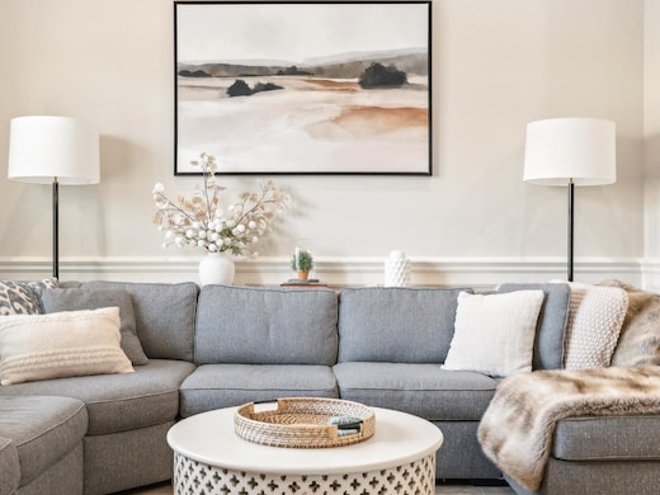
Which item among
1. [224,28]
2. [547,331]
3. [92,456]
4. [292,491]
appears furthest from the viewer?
[224,28]

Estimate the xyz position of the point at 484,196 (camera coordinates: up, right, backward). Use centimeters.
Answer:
(29, 86, -373)

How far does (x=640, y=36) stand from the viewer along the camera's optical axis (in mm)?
3750

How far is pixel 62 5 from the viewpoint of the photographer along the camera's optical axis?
367 cm

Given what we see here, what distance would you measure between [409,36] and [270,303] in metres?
1.69

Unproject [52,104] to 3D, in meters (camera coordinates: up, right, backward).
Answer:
(0.80, -1.55, -3.68)

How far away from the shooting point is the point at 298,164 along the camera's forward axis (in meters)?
3.68

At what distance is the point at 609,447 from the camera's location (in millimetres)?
2114

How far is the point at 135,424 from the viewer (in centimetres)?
248

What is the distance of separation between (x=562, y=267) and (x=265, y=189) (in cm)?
171

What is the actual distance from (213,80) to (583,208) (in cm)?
218

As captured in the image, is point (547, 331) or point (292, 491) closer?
point (292, 491)

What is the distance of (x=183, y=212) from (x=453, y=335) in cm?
159

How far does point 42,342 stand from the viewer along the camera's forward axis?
8.48 ft

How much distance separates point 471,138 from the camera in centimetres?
372

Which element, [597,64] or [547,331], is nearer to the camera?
[547,331]

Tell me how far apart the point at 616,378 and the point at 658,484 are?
36 cm

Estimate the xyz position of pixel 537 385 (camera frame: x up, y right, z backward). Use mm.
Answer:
(-477, 719, -2330)

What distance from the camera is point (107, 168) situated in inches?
145

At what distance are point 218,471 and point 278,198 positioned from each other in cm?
221

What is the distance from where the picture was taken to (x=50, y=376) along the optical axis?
8.44ft

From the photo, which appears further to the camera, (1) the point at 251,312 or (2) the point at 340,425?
(1) the point at 251,312

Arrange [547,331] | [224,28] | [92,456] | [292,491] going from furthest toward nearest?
1. [224,28]
2. [547,331]
3. [92,456]
4. [292,491]
